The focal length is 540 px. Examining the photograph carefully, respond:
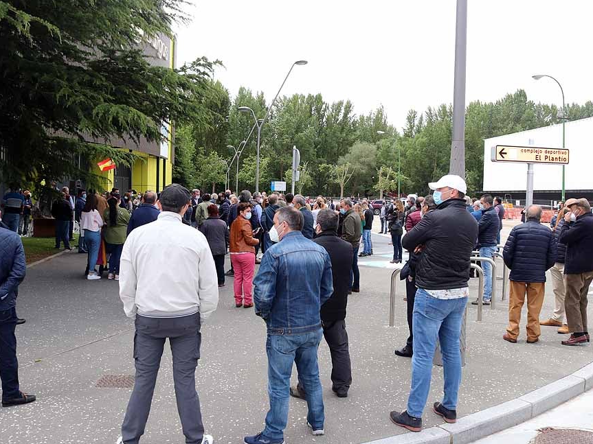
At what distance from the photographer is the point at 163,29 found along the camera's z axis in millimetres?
10680

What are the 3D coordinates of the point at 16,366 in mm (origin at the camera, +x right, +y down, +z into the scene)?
(-2396, 1240, 4641)

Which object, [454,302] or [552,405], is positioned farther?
[552,405]

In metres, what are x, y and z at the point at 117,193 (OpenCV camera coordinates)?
(-4.17, -0.67, 12.68)

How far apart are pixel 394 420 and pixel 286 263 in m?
1.68

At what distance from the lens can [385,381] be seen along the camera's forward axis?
216 inches

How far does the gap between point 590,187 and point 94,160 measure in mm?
51332

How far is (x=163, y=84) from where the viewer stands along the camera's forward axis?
34.1 ft

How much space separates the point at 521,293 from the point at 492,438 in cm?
302

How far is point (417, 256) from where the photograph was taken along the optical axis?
17.6ft

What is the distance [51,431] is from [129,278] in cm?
147

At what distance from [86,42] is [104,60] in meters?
0.44

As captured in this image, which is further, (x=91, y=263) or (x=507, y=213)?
(x=507, y=213)

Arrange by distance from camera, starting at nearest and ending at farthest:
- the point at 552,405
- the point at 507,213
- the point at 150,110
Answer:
the point at 552,405 < the point at 150,110 < the point at 507,213

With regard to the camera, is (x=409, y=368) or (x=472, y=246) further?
(x=409, y=368)

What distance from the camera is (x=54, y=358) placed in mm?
5961

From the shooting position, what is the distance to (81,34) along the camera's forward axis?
9875 mm

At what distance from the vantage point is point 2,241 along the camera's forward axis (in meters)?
4.61

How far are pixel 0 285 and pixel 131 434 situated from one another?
1.87 metres

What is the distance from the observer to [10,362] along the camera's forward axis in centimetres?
459

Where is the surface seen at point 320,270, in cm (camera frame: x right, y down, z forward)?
(18, 36, 403)

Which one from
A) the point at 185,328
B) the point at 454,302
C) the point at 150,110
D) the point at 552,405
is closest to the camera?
the point at 185,328

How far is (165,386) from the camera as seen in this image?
514cm
